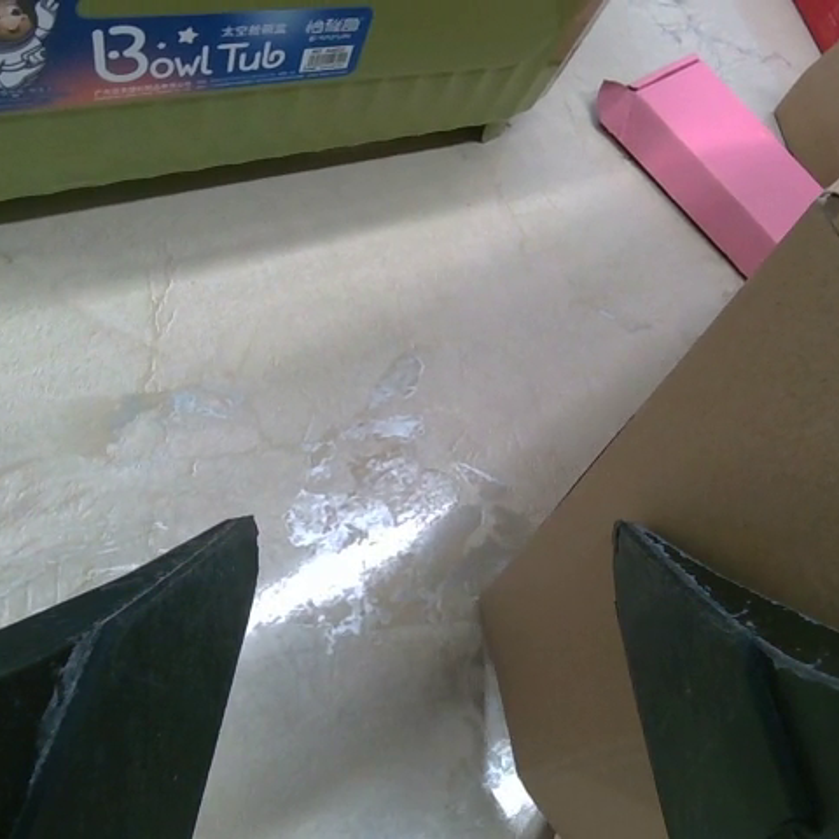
1. In a left-to-right mirrored copy of this picture, which half holds the cardboard rectangle near (717, 161): left or right?
left
2. Should a person facing the camera turn left to look at the cardboard rectangle near (717, 161)?
yes
